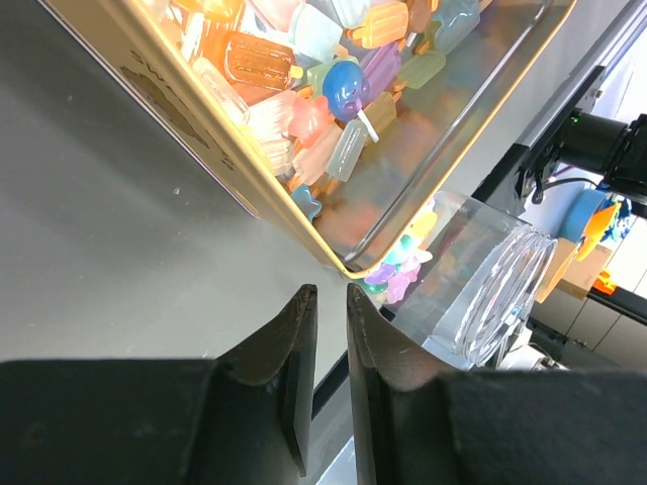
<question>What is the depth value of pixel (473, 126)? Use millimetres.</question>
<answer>171 mm, roughly.</answer>
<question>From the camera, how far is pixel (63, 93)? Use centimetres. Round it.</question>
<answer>Somewhere near 10 cm.</answer>
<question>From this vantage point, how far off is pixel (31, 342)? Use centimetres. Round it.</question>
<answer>Estimated at 13 cm.</answer>
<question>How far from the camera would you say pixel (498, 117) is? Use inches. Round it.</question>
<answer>Maybe 13 in.</answer>
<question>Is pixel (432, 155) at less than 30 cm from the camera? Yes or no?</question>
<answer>yes</answer>
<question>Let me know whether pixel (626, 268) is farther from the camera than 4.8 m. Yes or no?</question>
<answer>no</answer>
